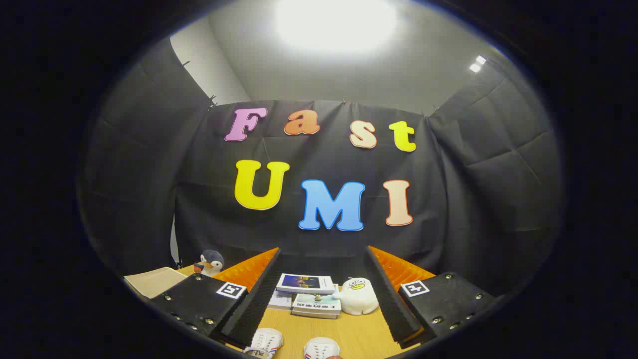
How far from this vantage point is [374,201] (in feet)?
2.974

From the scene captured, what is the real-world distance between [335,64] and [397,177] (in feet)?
6.494

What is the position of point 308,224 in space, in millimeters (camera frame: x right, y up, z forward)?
(-81, -239, 869)

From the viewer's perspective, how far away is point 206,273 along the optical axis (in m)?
0.444

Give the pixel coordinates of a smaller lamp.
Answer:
(476,67)

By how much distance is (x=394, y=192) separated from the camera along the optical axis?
2.984ft

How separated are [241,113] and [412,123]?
1.359 metres

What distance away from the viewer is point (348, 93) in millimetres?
2122

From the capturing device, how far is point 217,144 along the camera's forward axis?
0.986m

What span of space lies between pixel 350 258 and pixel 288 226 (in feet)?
1.302

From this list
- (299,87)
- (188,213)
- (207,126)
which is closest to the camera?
(188,213)

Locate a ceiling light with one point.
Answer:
(335, 23)

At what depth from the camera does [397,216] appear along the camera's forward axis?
86.8 centimetres

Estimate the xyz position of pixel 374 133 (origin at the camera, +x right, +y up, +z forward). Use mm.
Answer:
(347, 415, 1037)

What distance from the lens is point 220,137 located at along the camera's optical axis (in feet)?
3.295

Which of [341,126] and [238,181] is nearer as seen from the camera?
[238,181]

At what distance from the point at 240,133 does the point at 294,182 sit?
1.950 feet

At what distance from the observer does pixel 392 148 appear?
999 millimetres

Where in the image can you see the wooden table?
(348, 336)

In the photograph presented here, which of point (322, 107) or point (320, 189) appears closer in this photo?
point (320, 189)
